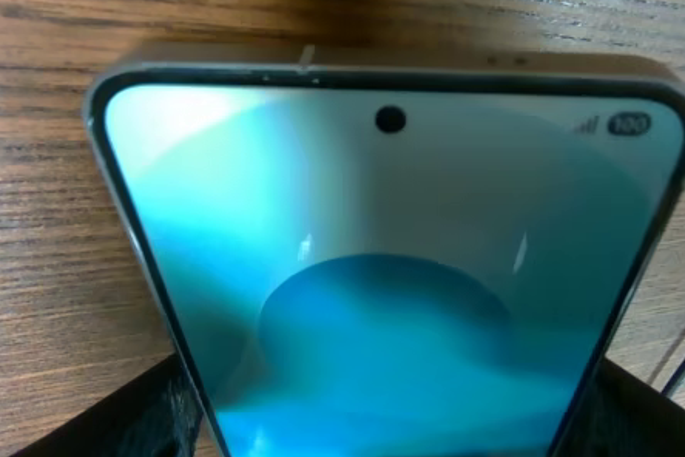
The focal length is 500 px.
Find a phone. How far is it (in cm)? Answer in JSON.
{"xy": [394, 206], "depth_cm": 5.9}
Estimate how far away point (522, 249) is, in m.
0.06
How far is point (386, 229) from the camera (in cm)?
6.1
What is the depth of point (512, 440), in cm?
8.8
